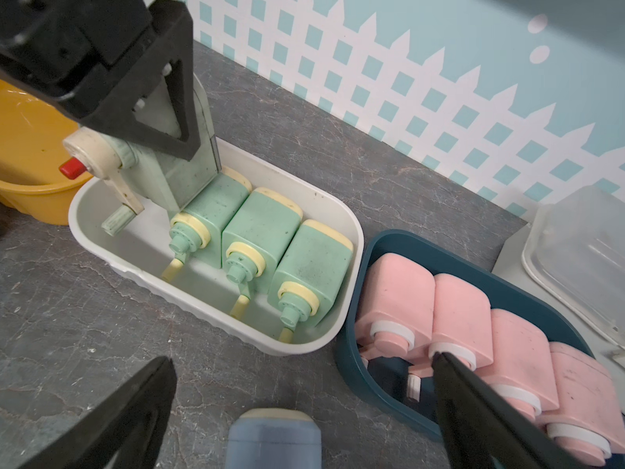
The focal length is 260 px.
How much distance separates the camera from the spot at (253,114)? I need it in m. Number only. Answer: 0.441
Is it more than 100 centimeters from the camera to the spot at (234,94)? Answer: no
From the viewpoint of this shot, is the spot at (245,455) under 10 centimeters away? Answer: no
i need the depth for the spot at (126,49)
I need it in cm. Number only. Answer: 9.6
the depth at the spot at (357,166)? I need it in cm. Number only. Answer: 44.2
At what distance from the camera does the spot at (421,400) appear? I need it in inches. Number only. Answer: 10.3
